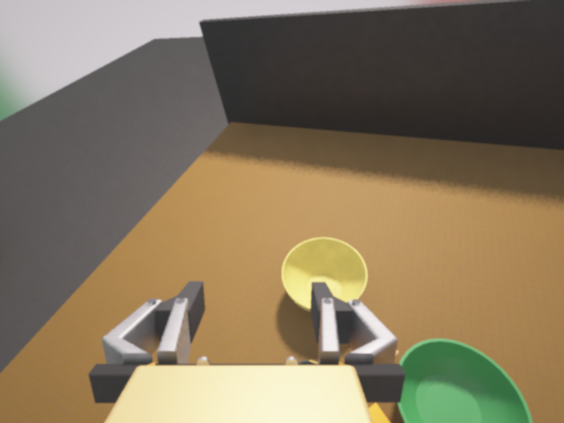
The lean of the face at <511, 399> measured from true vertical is 19 deg.
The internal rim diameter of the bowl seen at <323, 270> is 113 mm.
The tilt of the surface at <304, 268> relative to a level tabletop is 45 deg.
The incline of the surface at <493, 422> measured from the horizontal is 43 deg.
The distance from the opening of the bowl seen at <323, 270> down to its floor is 50 mm.
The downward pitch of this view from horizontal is 46 deg.
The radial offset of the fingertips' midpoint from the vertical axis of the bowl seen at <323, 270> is 137 mm.
